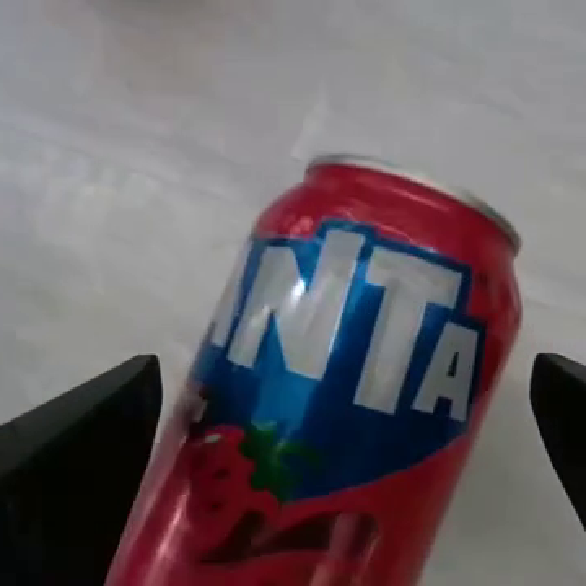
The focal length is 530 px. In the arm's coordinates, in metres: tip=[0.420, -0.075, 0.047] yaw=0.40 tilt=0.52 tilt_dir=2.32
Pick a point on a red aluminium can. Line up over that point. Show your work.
Red aluminium can: at (323, 428)
Spot straight below the gripper: (351, 383)
Offset right in the picture ≈ -0.004 m
Offset up in the picture ≈ -0.007 m
Picture right, in the arm's axes = (cos(yaw), sin(yaw)) = (cos(0.40), sin(0.40)) = (0.921, 0.389)
Picture up, in the arm's axes = (-sin(yaw), cos(yaw)) = (-0.389, 0.921)
Move = offset right · picture right + offset up · picture up = -0.004 · (0.921, 0.389) + (-0.007) · (-0.389, 0.921) = (-0.001, -0.008) m
Goal = tip + move = (0.420, -0.075) + (-0.001, -0.008) = (0.419, -0.083) m
Distance to move = √((-0.001)² + (-0.008)²) = 0.008 m
Lined up before the move (within 0.02 m)? 0.008 < 0.02, so yes
